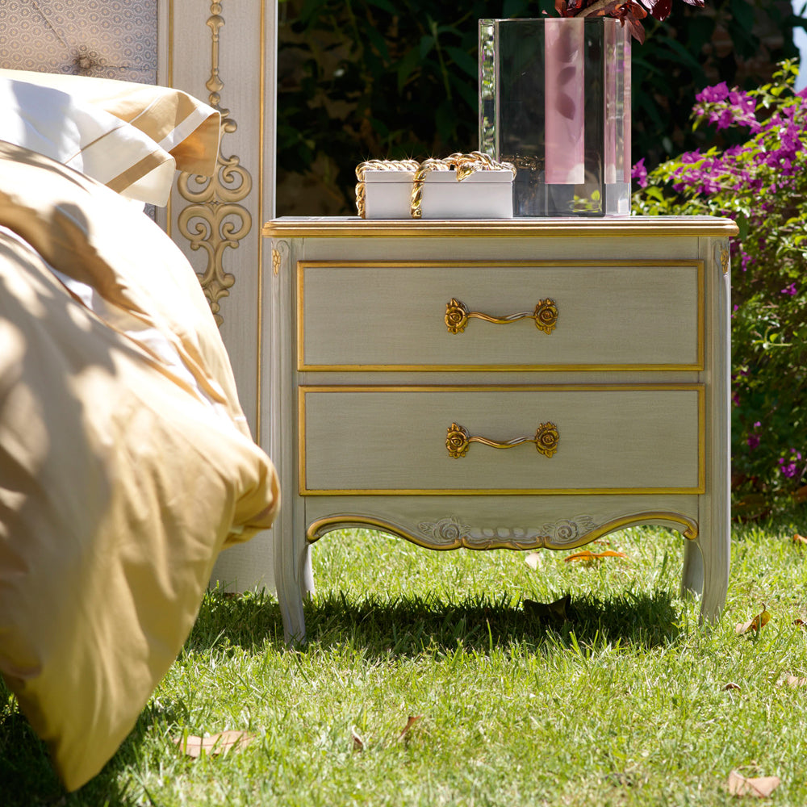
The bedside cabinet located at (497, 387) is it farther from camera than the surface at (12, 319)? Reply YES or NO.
YES
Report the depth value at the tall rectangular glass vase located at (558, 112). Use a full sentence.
The camera is separated from the tall rectangular glass vase located at (558, 112) by 6.5 ft.
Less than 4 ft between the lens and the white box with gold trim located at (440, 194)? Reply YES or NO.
NO
